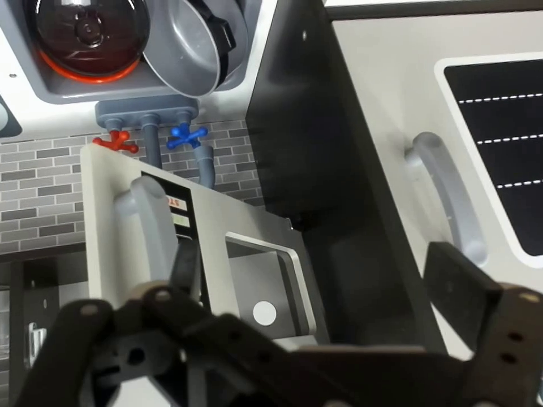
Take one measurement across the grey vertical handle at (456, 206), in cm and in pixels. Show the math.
Physical size ≈ 9.2 cm
Edge pixels: (416, 136), (487, 260)
Apparent size = √((487 - 416)² + (260 - 136)²) = 143 px
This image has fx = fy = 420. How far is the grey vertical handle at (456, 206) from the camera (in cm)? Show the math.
Distance = focal length · physical size / apparent size = 420 · 9.2 / 143 = 27.0 cm
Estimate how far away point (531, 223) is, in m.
0.299
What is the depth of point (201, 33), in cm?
44.3
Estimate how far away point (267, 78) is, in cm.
49.8
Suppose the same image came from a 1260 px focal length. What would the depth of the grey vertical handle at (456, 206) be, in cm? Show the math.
Distance = focal length · physical size / apparent size = 1260 · 9.2 / 143 = 81.1 cm
